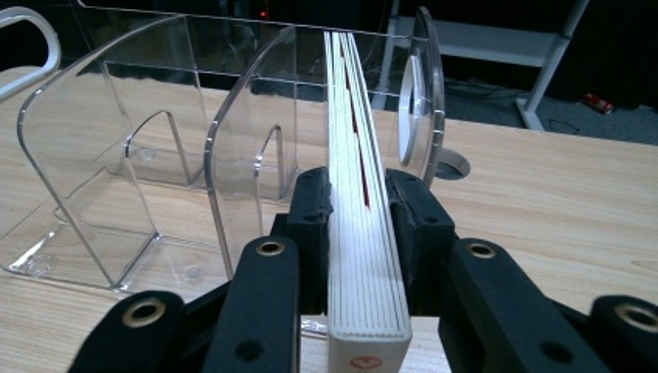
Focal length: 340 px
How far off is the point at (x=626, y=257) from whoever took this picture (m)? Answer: 0.247
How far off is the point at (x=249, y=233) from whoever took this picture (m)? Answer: 0.185
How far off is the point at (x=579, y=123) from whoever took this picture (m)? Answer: 1.614
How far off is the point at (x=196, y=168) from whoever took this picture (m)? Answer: 0.277
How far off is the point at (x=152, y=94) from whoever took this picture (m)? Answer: 0.212
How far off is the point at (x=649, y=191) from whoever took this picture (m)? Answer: 0.303
